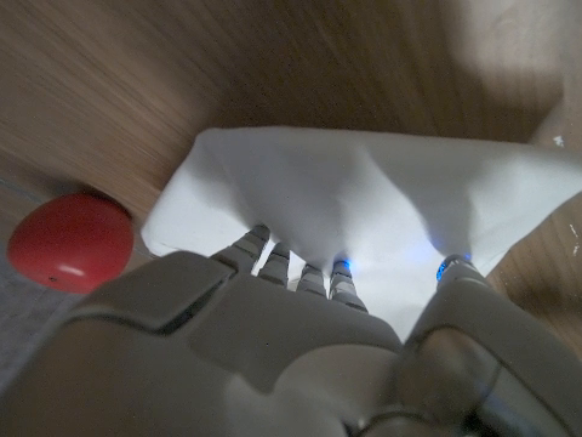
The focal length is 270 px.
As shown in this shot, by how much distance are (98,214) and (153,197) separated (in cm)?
4.8

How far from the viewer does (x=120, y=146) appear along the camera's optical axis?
0.648ft

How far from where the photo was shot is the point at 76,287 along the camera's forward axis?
0.25 m

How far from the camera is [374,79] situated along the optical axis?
109 millimetres

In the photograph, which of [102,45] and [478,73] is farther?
[102,45]

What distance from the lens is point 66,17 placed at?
134 millimetres

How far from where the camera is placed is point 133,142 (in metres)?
0.19

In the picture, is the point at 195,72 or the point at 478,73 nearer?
the point at 478,73

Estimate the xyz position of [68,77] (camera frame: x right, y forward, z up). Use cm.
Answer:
(-11.2, 16.2, 6.7)

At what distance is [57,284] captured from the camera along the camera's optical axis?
0.813ft

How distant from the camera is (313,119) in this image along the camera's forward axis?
13.3cm

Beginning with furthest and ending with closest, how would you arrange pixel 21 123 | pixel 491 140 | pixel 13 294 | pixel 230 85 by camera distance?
pixel 13 294, pixel 21 123, pixel 230 85, pixel 491 140

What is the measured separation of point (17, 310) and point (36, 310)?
0.065 ft

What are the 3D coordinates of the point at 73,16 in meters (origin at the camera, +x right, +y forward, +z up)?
(-0.090, 0.132, 0.078)

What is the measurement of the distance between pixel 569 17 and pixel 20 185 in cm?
39.8

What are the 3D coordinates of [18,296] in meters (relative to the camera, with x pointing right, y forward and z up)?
(-0.402, 0.473, -0.110)

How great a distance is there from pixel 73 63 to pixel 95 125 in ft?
0.13

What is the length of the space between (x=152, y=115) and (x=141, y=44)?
0.04m

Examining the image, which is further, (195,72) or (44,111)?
(44,111)

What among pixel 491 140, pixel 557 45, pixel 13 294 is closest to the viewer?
pixel 557 45

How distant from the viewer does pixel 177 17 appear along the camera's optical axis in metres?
0.12

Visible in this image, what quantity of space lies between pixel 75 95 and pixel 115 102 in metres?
0.02

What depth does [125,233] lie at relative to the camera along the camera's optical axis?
26.5 centimetres
